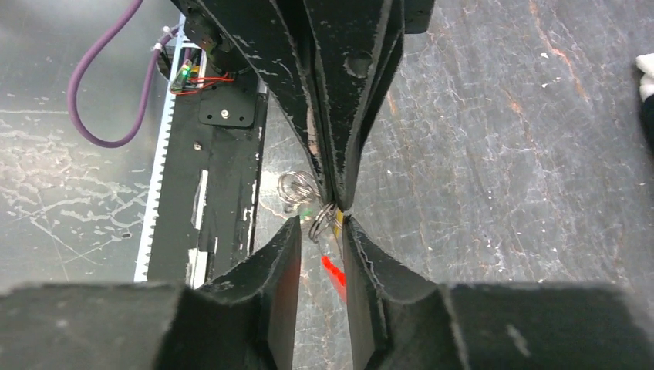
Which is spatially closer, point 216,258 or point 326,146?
point 326,146

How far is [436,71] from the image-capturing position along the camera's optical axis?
454mm

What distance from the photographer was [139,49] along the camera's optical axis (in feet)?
1.443

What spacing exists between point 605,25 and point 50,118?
76.8 centimetres

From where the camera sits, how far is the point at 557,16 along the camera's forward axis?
48.2 cm

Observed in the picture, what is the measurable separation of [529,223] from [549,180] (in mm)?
66

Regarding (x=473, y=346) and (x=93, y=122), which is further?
(x=93, y=122)

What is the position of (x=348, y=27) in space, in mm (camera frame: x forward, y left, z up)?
(82, -6, 39)

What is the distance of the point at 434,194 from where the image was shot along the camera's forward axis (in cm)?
41.7

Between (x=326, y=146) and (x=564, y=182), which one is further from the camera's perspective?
(x=564, y=182)

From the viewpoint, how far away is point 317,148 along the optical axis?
12.8 cm

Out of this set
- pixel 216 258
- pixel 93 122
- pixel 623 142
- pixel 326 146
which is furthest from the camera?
pixel 623 142

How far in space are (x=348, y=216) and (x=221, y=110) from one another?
32.5 cm

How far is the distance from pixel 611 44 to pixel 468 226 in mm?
352

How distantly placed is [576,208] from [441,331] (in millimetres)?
497

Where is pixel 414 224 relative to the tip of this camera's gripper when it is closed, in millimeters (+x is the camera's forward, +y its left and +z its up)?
(259, -111, -31)

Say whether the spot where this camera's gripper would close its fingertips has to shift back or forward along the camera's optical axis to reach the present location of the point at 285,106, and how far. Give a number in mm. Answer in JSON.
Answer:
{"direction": "back", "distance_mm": 34}

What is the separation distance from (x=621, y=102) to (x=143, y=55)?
0.653 m

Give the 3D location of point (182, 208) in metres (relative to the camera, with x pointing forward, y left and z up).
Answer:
(0.396, 0.170, -0.027)

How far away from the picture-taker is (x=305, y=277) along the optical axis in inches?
15.32

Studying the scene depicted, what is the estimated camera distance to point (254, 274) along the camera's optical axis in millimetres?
82

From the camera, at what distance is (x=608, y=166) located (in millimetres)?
436

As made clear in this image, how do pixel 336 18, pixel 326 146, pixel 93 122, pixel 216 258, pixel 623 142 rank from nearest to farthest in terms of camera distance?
pixel 336 18 → pixel 326 146 → pixel 216 258 → pixel 93 122 → pixel 623 142

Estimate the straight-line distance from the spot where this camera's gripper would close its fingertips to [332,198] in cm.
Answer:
1.2

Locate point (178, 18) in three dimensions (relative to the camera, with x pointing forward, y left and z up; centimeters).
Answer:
(45.4, 20.1, 23.1)

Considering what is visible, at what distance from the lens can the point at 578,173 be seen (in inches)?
17.00

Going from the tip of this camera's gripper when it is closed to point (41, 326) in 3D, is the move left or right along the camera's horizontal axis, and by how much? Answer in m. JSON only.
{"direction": "left", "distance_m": 0.025}
